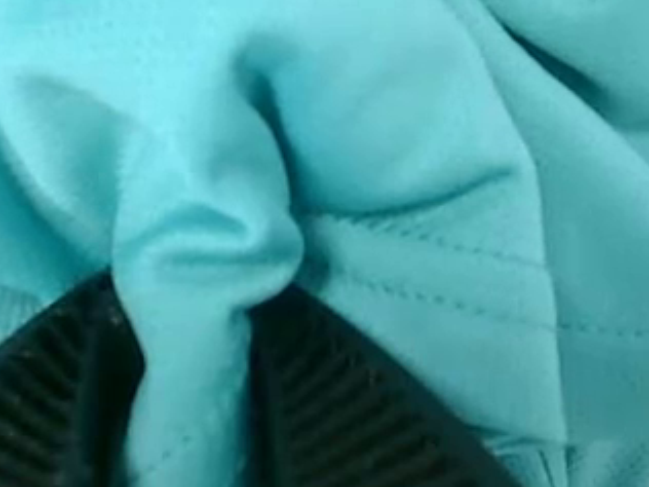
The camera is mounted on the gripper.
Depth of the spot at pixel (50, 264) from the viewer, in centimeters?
Roughly 11.7 centimeters from the viewpoint.
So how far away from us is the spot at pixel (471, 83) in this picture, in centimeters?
The depth is 11.4 centimeters.
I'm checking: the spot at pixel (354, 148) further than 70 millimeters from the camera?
Yes.
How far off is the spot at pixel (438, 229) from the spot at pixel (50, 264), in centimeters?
Approximately 5.0 centimeters.
